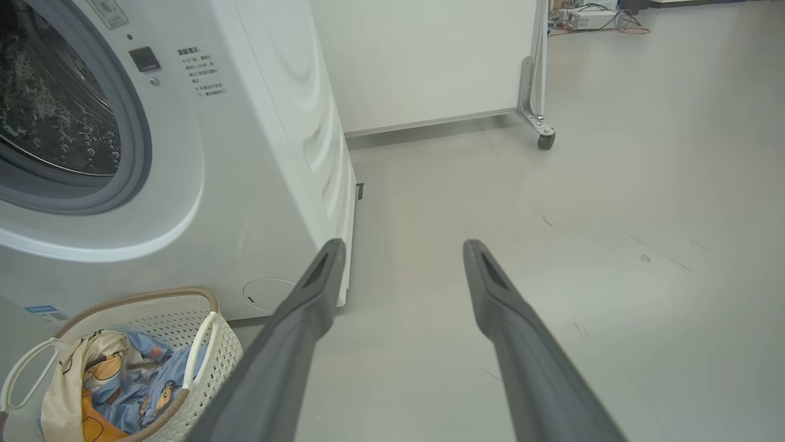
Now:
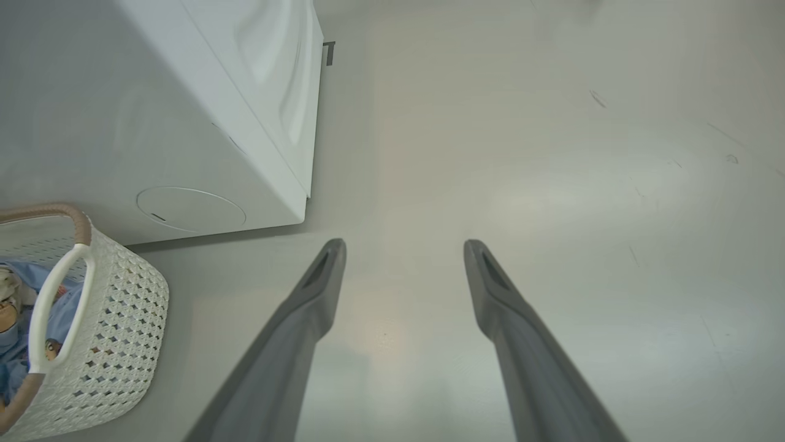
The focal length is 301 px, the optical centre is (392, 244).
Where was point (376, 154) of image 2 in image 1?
[396, 258]
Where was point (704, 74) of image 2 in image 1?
[625, 198]
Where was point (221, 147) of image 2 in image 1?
[310, 255]
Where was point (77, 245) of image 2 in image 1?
[212, 312]
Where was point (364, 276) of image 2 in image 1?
[389, 343]
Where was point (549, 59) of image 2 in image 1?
[513, 193]
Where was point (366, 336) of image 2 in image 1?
[391, 386]
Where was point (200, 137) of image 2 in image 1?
[300, 249]
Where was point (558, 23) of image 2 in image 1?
[519, 169]
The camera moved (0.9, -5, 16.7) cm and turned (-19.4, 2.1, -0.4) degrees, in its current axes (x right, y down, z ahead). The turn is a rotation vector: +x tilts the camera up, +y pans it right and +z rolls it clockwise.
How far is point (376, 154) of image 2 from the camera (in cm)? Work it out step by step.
Match in image 1: (396, 258)
Lens distortion: small
With the camera's turn undone = (396, 258) rotated by (19.4, -2.1, 0.4) degrees = (385, 153)
Shift in x = 385 - 376 = 9 px, too small to triangulate
Depth ≈ 45.4 cm
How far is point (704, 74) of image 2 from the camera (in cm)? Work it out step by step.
Match in image 1: (625, 198)
Lens distortion: too large to triangulate
Depth ≈ 44.9 cm
